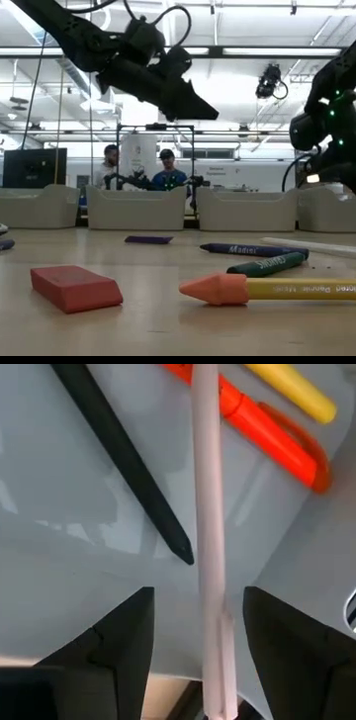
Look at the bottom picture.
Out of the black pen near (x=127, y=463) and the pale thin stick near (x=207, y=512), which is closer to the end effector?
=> pale thin stick
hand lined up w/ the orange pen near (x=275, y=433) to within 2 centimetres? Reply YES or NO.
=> NO
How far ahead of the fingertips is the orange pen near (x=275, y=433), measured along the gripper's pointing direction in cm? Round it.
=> 4
